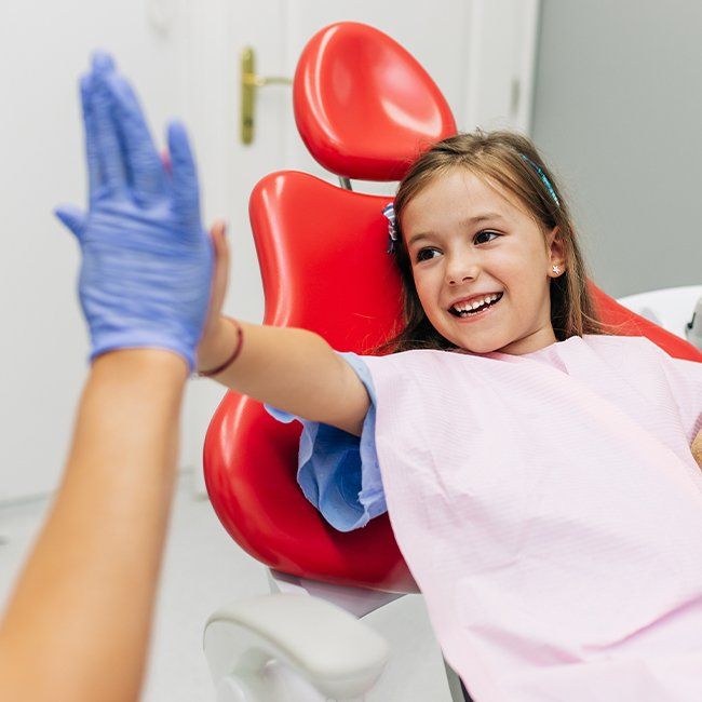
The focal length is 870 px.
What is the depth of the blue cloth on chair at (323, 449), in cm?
87.5
